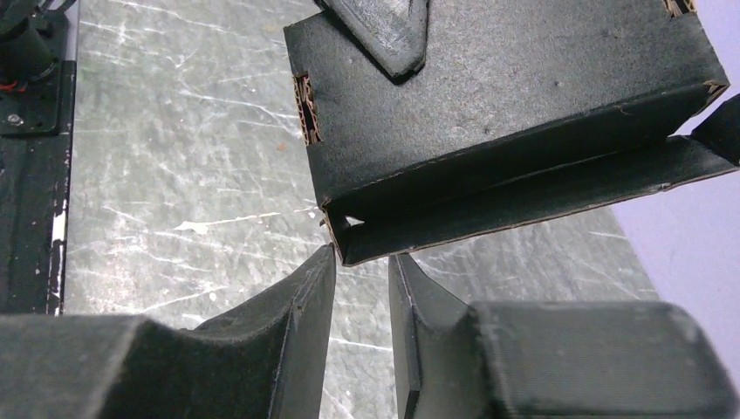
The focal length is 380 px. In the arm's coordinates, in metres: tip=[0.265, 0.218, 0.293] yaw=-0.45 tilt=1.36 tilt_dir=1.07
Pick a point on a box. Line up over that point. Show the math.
Box: at (512, 140)
Where the gripper would land: (362, 255)
Gap right in the image ≈ 0.037 m
Gap up in the image ≈ 0.021 m
Image right, in the arm's axes = (cos(yaw), sin(yaw)) = (cos(-0.45), sin(-0.45)) = (0.900, -0.435)
Image up, in the arm's axes = (-sin(yaw), cos(yaw)) = (0.435, 0.900)
Move = gap right · image right + gap up · image up = 0.037 · (0.900, -0.435) + 0.021 · (0.435, 0.900) = (0.042, 0.003) m
New position = tip + move = (0.265, 0.218) + (0.042, 0.003) = (0.307, 0.221) m
Distance to move = √(0.042² + 0.003²) = 0.042 m
Lined up before moving (within 0.02 m)? 0.042 ≥ 0.02, so no
